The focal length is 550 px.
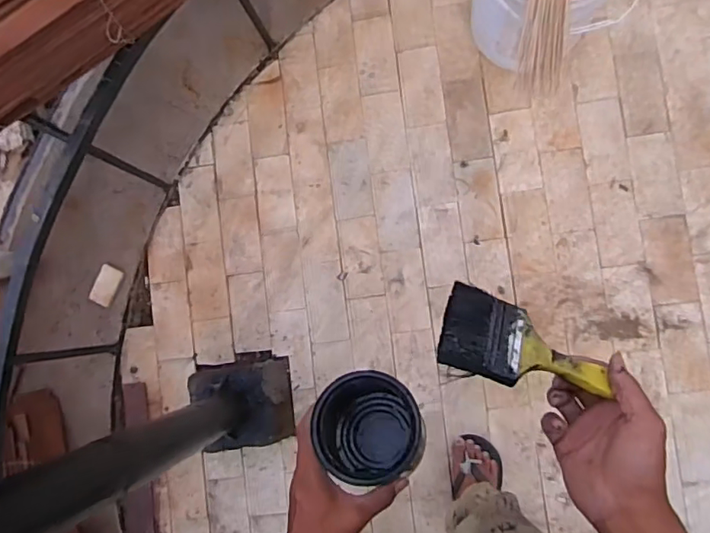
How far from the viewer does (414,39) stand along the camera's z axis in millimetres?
1423

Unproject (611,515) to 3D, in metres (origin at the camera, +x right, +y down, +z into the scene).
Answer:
(0.207, 0.201, 0.443)

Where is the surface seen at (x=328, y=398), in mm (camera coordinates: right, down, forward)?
(-27, 137, 568)

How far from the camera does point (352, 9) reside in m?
1.433

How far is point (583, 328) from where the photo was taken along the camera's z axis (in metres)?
1.308

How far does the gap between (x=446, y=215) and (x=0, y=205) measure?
4.072 ft

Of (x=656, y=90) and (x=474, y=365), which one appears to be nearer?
(x=474, y=365)

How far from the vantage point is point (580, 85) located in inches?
53.32

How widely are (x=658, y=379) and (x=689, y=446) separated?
162mm

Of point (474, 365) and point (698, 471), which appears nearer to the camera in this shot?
point (474, 365)

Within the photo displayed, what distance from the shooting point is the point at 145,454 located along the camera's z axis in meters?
0.821

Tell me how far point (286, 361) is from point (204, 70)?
78.7cm

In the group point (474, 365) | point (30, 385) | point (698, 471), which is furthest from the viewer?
point (30, 385)

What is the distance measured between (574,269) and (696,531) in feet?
2.090

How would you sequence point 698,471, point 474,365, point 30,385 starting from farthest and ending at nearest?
point 30,385, point 698,471, point 474,365

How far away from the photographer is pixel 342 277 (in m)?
1.385

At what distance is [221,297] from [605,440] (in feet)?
3.674

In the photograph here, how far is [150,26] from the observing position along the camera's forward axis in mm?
1067

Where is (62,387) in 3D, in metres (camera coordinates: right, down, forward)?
(-0.759, 0.316, 1.426)

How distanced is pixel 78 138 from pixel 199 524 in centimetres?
97.4

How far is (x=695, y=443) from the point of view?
125.8 cm

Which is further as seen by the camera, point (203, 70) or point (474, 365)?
point (203, 70)

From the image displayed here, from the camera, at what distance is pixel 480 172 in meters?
1.359
